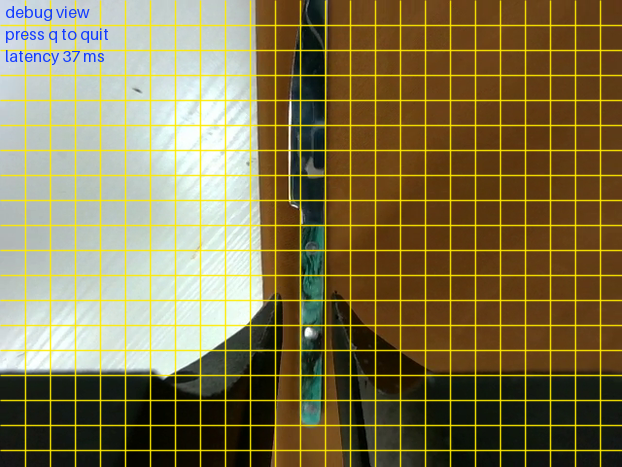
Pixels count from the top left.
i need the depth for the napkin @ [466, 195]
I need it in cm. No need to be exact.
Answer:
19
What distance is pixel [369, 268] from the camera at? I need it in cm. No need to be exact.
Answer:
20
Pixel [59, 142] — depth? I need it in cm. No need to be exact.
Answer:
19
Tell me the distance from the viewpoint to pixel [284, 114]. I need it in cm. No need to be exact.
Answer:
18
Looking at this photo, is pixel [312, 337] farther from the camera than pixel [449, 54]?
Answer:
Yes.
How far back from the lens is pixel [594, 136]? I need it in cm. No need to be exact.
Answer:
18
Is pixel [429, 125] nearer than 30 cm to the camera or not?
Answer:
Yes.
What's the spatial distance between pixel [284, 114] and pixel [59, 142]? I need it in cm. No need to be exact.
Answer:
12
